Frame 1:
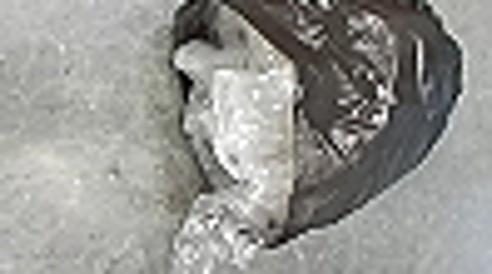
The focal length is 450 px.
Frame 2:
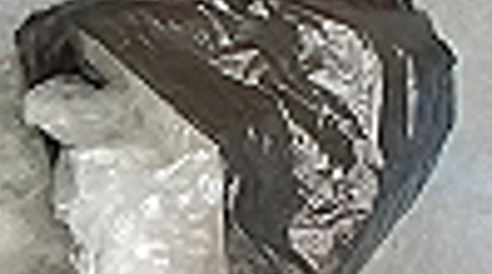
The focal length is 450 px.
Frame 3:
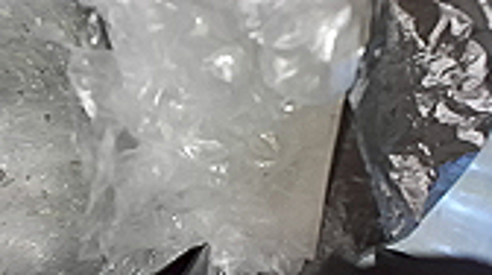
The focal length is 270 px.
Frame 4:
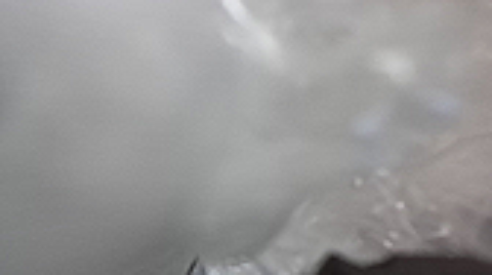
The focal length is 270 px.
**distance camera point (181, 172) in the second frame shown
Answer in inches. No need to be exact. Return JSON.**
{"value_in": 9}

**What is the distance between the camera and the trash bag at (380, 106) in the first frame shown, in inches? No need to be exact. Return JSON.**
{"value_in": 18}

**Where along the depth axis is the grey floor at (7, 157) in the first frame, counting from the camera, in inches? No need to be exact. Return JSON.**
{"value_in": 20}

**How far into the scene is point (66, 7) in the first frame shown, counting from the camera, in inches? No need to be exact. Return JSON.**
{"value_in": 21}

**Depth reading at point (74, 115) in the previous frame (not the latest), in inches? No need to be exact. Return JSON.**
{"value_in": 9}

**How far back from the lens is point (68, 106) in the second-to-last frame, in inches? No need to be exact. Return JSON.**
{"value_in": 9}

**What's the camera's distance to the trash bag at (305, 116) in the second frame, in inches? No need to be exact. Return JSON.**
{"value_in": 11}

